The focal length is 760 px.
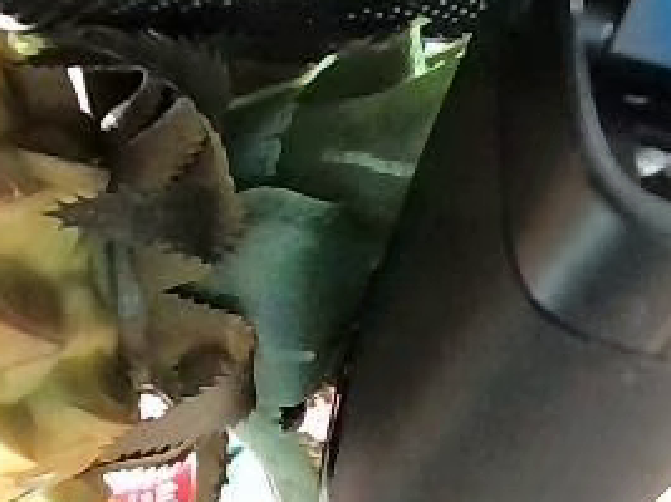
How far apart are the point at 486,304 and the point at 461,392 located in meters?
0.010

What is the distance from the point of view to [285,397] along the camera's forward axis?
3.59 inches

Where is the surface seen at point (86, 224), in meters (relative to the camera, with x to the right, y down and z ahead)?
(-0.027, -0.003, 0.081)

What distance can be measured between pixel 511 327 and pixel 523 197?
11 millimetres

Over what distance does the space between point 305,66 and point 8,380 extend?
0.155 ft

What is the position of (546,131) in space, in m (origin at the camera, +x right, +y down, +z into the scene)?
(0.015, -0.008, 0.054)

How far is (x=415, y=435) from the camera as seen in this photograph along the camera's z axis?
0.073 m

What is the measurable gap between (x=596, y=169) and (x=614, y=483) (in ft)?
0.115

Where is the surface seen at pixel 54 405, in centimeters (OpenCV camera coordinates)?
(-3.1, 1.7, 8.2)

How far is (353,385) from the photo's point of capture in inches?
3.18

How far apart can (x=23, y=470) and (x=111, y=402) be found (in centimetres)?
1.2

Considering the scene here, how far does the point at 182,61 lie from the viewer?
0.284ft

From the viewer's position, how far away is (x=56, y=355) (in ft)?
0.268

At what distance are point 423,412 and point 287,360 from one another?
0.075 feet

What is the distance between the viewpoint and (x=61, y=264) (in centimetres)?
8.3

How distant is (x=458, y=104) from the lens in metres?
0.066

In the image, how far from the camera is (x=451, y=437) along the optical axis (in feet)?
0.230

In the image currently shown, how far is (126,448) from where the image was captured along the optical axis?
0.277ft
